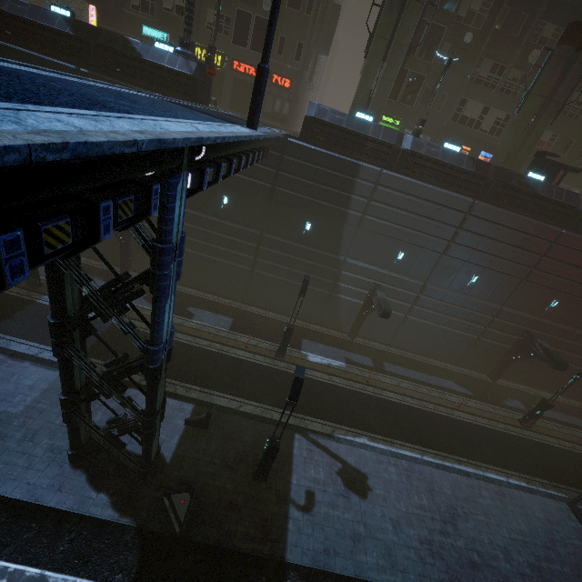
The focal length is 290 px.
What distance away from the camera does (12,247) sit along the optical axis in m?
2.63

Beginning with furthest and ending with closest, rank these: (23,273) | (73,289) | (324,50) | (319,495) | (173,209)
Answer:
(324,50), (319,495), (73,289), (173,209), (23,273)

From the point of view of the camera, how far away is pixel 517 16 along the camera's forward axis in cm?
2175

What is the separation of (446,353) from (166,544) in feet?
71.8

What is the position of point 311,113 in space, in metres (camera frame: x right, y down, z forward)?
(1.19, -10.30, 16.86)

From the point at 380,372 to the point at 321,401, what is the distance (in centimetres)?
589

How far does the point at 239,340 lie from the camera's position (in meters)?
19.0

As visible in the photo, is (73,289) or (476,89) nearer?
(73,289)

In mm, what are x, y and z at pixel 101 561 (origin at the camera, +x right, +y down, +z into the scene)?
(-6149, 8774, 9438)

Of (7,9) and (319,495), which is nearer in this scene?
(319,495)

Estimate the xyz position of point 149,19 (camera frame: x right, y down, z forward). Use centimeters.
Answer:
(-1134, -2178, 2334)

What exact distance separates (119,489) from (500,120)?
117ft

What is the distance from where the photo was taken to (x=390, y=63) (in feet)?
60.0

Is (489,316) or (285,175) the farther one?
(489,316)

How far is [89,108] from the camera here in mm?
3758

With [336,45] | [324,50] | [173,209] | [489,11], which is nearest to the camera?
[173,209]

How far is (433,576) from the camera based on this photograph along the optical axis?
11.0 meters

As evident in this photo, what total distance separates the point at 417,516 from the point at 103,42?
28396 mm

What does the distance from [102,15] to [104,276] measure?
21917 millimetres

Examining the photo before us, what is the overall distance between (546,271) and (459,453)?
43.3 ft

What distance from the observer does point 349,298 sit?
70.9 feet

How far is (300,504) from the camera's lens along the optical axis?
1176cm

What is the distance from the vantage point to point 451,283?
20.5 metres
